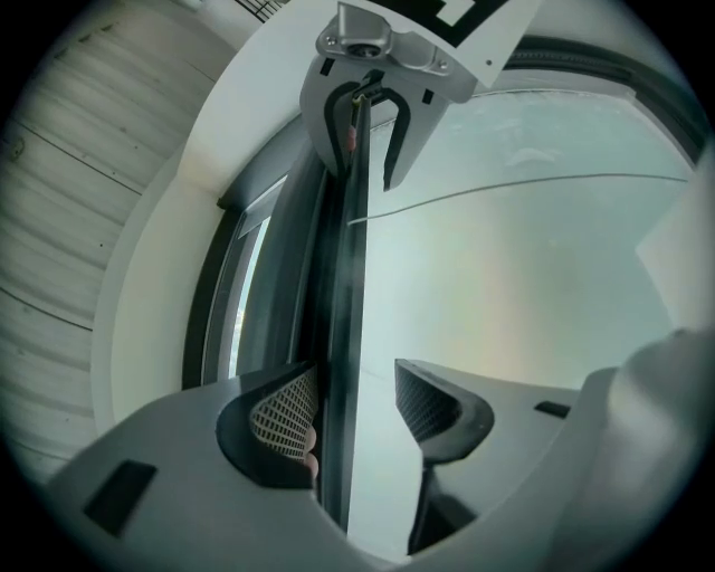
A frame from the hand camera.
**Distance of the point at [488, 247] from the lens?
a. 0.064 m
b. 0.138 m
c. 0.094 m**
b

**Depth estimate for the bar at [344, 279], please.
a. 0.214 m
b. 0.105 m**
b

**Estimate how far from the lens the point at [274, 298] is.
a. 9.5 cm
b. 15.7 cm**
a

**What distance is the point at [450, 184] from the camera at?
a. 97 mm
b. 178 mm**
b

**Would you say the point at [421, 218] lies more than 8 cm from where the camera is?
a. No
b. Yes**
b

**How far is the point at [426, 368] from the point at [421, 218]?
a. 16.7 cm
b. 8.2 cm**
a

